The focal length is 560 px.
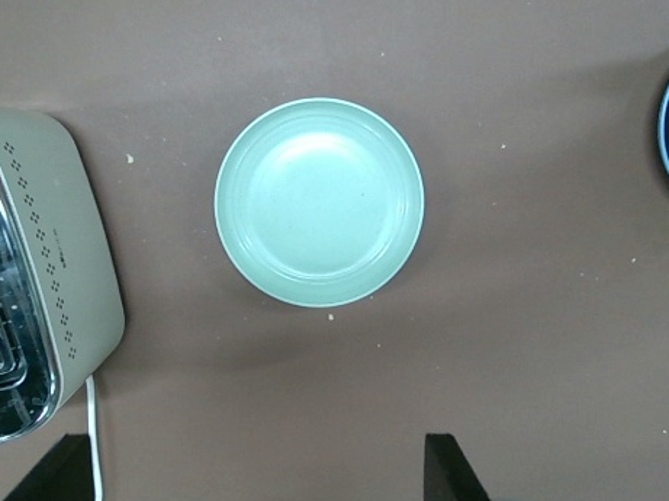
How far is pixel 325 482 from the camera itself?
0.60 m

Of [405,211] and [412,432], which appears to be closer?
[405,211]

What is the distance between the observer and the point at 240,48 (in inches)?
20.59

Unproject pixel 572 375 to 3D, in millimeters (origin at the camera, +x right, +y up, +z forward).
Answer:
(247, -129, 605)

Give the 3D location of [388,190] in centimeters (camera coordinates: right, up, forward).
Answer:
(5.1, 5.8, 54.6)

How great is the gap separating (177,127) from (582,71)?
1.294 feet

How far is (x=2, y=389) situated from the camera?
1.235ft

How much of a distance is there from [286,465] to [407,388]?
15.2cm

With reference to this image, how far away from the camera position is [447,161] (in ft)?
1.83

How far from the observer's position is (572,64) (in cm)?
54.9

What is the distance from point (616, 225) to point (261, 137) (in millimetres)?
364

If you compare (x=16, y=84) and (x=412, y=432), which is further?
(x=412, y=432)

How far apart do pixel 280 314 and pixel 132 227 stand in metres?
0.17

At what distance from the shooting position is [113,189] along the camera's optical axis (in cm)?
53.6

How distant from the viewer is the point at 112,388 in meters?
0.57

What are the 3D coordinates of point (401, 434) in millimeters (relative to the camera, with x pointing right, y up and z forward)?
(69, -193, 602)

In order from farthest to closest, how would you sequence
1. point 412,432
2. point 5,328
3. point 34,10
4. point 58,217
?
point 412,432, point 34,10, point 58,217, point 5,328

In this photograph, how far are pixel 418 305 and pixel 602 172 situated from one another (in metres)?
0.22

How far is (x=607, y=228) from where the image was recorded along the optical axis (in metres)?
0.58

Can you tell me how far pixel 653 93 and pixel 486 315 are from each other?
0.27 m

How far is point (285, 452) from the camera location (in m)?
0.60

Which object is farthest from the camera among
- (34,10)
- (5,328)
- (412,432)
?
(412,432)
